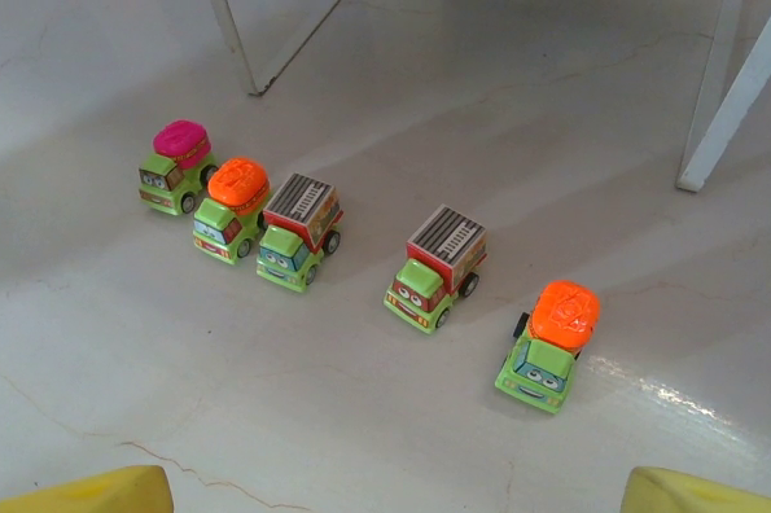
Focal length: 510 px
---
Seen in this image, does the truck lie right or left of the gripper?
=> right
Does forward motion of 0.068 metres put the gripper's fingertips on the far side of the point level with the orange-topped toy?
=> nope
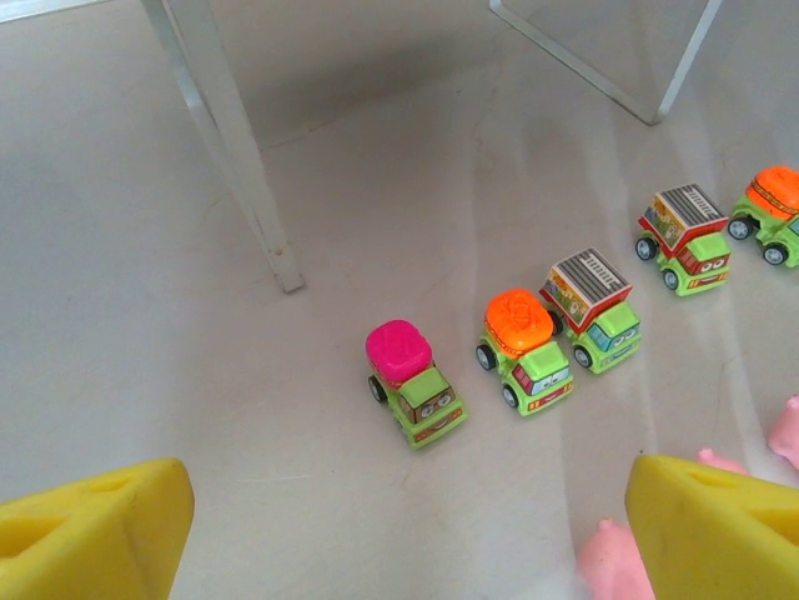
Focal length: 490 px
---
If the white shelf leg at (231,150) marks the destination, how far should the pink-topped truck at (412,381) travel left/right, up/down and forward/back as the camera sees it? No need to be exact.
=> 0.07 metres to the left, 0.09 metres up and 0.01 metres back
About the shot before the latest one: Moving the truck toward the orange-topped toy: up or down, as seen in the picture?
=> down
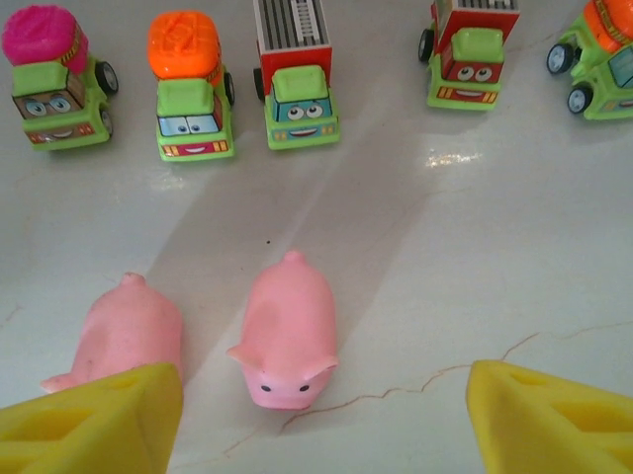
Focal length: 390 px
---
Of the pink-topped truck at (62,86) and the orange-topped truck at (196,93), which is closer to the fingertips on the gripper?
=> the orange-topped truck
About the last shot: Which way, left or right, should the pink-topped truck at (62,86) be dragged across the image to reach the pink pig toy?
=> right
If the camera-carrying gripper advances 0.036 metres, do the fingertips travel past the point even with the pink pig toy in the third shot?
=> yep
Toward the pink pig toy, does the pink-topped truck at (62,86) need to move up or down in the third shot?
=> down
